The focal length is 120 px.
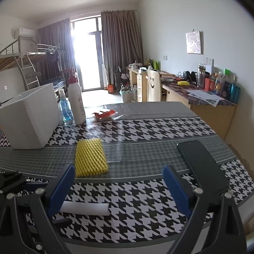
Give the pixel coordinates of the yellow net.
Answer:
[91, 157]

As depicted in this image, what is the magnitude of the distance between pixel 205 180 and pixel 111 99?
8.639 ft

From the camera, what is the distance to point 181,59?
1.250 metres

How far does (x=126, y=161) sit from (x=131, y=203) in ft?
0.296

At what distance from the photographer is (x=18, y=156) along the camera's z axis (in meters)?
0.226

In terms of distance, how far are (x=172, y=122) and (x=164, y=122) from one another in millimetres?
26

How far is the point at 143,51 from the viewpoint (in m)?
2.734

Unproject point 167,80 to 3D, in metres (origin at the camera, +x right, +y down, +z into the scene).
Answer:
(0.366, -0.419, 0.977)

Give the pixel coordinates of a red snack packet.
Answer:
(105,115)

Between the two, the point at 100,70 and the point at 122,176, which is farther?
the point at 100,70

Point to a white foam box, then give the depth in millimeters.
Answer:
(29,119), 220 millimeters

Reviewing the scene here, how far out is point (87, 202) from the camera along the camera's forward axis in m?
0.153

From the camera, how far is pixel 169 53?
1528mm

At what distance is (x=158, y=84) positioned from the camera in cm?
90.3

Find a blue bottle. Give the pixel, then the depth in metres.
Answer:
[65, 111], 0.382 metres

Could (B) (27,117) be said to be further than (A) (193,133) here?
No

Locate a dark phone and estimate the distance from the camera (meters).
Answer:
(202,165), 0.192 meters

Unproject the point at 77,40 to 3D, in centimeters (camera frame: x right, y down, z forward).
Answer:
(-136.3, -254.1, 258.8)

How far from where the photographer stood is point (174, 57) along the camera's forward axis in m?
1.413

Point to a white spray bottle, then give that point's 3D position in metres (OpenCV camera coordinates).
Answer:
(76, 101), at (-0.150, -0.077, 0.332)

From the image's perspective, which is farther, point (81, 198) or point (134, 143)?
point (134, 143)

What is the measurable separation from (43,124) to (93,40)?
353.1 cm

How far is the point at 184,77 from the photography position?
996 millimetres
